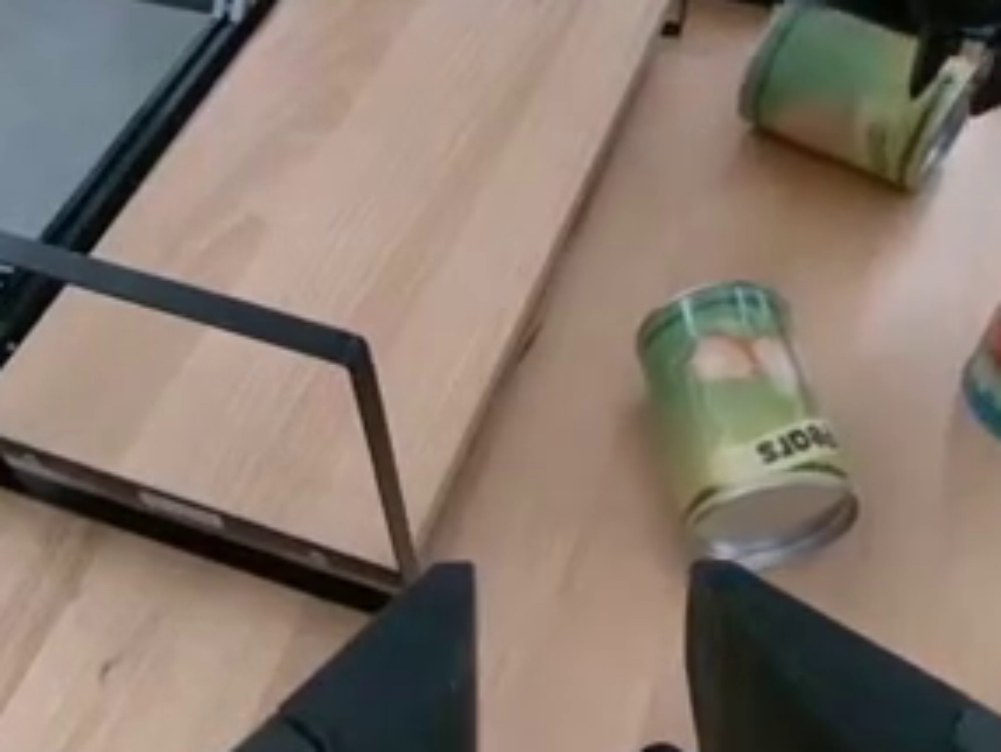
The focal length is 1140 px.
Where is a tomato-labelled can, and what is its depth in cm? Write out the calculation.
Pixel: (750, 449)
Endpoints: (696, 292), (785, 558)
Apparent size = √((785 - 696)² + (558 - 292)²) = 280 px
Physical size ≈ 11.3 cm
Depth = focal length × physical size / apparent size = 1140 × 11.3 / 280 = 46.0 cm
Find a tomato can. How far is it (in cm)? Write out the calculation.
Pixel: (827, 99)
Endpoints: (758, 50), (958, 134)
Apparent size = √((958 - 758)² + (134 - 50)²) = 217 px
Physical size ≈ 10.7 cm
Depth = focal length × physical size / apparent size = 1140 × 10.7 / 217 = 56.2 cm
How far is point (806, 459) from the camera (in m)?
0.417
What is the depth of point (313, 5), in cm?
61.4
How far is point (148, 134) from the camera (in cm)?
60.1
